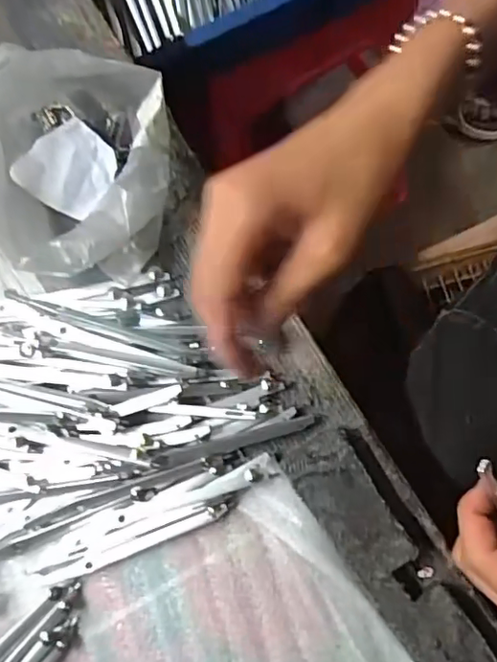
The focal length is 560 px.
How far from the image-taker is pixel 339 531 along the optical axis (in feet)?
0.981

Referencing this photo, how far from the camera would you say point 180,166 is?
37.5cm

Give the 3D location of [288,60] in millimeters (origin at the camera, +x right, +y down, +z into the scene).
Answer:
(40, -260, 581)

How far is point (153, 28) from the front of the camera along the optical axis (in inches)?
20.44

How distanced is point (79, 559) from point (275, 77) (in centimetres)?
48.8

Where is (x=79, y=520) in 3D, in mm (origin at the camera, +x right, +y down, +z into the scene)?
(-98, 112, 321)

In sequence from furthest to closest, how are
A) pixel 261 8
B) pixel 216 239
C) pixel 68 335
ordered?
pixel 261 8 → pixel 68 335 → pixel 216 239

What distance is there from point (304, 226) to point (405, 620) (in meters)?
0.210

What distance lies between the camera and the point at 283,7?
498 millimetres

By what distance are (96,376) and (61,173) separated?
13.1 centimetres

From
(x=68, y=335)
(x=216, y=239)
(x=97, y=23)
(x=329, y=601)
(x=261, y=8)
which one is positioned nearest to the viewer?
(x=216, y=239)

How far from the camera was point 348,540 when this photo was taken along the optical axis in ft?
0.974

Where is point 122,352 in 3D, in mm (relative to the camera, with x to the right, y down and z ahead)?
(-74, 14, 332)

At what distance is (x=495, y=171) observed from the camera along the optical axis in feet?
3.258

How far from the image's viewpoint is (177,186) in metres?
0.372

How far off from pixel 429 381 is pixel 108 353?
23.1cm

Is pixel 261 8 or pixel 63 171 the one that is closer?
pixel 63 171

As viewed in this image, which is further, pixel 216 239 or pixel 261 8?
pixel 261 8

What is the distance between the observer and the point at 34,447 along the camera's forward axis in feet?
1.050

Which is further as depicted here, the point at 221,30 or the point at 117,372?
the point at 221,30

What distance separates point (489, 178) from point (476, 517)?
0.874 metres

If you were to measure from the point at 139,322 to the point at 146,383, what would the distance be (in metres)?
0.039

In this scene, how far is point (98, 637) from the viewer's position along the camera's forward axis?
1.017 feet
